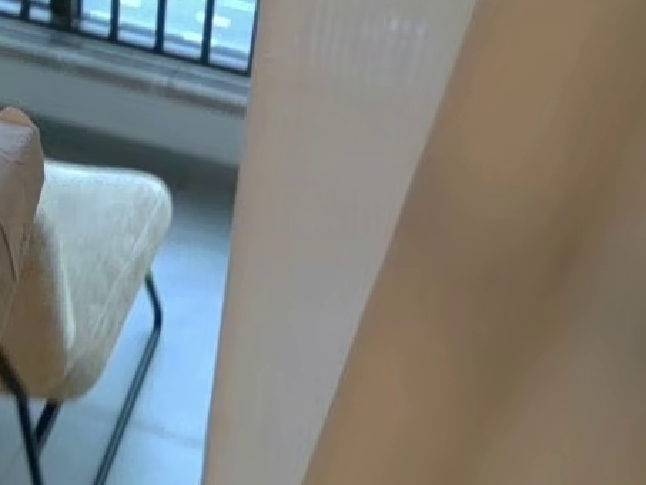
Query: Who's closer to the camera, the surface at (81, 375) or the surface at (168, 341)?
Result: the surface at (81, 375)
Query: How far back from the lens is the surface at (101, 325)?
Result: about 4.9 feet
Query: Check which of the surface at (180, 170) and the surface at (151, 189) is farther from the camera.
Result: the surface at (180, 170)
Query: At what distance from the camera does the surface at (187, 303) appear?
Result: about 6.9 feet
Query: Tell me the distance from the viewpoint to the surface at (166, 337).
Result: about 6.6 feet
